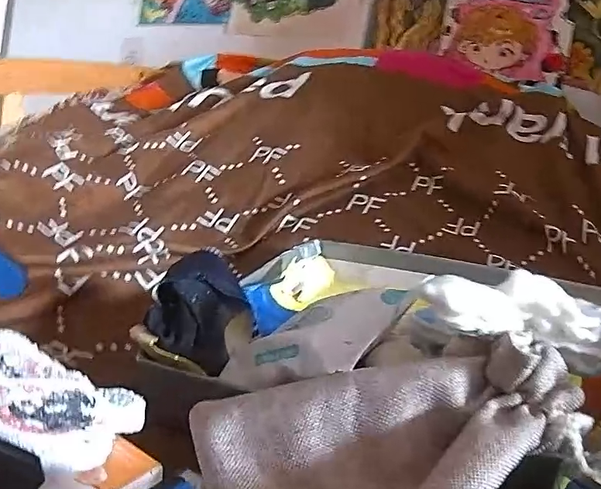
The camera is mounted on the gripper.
The grey drawstring pouch near (356, 465) has a depth from the camera of 7.2 in.
The direct distance between the grey drawstring pouch near (356, 465) and the towel near (23, 403) works out to 4.8 in.
From the camera, the point at (0, 12) is more distant than the towel near (23, 403) by 49.9 in.
The nearer to the camera, of the point at (362, 91) and the point at (467, 460), is the point at (467, 460).
The segment joining the point at (521, 368) and the point at (391, 460) has a length of 2.2 in.
The point at (379, 179) appears at a camera distance of 23.3 in.
